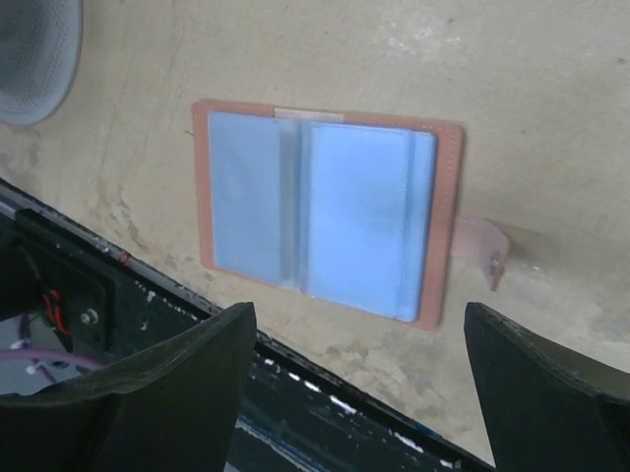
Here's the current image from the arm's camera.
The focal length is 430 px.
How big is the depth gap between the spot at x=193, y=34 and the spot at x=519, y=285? 0.061 m
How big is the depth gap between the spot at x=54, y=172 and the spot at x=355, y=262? 0.139 m
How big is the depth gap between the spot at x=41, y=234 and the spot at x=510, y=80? 0.214 m
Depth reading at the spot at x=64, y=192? 0.363 m
